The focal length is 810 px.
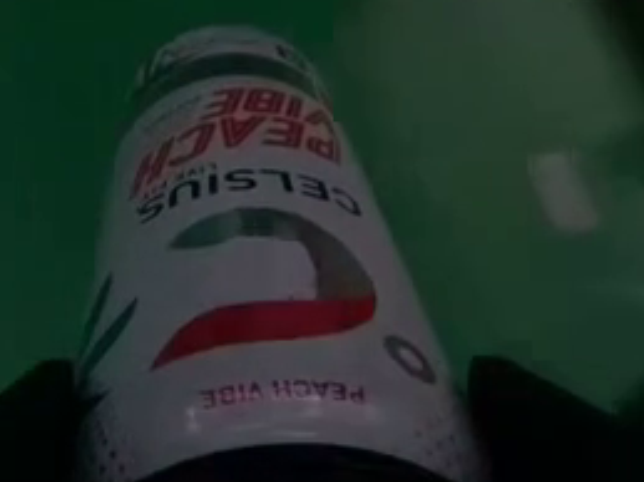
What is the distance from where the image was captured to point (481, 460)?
0.305 feet

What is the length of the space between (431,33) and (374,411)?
11.97 inches

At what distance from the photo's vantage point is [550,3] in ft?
1.27

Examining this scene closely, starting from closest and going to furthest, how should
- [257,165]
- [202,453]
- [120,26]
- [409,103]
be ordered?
[202,453]
[257,165]
[120,26]
[409,103]

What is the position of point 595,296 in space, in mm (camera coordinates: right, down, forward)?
(125, 26, 406)

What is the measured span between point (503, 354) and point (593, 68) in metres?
0.14

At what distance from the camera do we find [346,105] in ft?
1.18

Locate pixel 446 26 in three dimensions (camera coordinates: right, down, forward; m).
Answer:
(0.053, -0.094, 0.372)

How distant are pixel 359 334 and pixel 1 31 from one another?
268 mm

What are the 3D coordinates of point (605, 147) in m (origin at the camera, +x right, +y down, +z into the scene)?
(0.127, -0.043, 0.401)

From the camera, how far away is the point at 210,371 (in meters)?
0.09

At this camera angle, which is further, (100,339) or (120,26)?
(120,26)

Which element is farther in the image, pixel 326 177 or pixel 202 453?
pixel 326 177

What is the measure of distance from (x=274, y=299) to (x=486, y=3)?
307 mm

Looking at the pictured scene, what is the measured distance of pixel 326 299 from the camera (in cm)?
10.4

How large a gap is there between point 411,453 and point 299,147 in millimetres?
61

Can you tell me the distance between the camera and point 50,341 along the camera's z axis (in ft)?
1.07

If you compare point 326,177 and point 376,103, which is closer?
point 326,177

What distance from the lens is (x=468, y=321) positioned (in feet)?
1.27

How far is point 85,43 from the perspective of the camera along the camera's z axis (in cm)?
32.3

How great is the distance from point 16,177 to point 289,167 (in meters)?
0.23

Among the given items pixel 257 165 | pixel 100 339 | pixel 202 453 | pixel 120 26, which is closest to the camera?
pixel 202 453

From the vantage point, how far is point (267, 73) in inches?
6.17
